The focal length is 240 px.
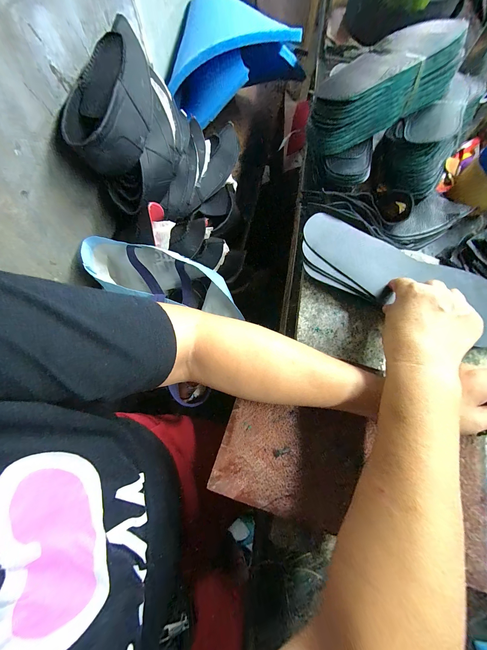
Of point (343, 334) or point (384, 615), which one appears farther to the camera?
point (343, 334)

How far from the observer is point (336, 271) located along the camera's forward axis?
33.3 centimetres

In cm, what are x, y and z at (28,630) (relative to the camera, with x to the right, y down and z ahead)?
(-11.3, 16.0, 12.5)

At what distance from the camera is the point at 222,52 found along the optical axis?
1.837ft

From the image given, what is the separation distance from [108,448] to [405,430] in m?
0.25

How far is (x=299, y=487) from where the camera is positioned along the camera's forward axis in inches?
9.81

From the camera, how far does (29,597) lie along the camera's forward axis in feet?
0.41

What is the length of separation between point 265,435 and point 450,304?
0.742ft

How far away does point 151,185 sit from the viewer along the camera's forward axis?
52.3cm

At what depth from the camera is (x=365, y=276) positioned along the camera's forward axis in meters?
0.33

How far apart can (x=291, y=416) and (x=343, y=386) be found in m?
0.07

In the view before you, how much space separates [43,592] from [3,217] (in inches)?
19.92

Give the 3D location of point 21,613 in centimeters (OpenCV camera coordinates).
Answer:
(-11.4, 14.8, 12.2)

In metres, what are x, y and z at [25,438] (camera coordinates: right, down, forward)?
(-0.136, 0.071, 0.149)

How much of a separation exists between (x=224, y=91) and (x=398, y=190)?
0.53 m

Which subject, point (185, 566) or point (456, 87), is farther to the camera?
point (456, 87)

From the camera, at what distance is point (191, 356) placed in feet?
0.76

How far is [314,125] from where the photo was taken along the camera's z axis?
1.144ft

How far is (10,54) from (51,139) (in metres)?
0.10

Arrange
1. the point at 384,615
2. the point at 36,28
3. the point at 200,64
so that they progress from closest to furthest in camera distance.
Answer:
the point at 384,615 → the point at 36,28 → the point at 200,64

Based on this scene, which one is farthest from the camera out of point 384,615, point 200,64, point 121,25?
point 200,64

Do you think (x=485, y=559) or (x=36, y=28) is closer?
(x=485, y=559)

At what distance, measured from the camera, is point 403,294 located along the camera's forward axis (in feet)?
0.79
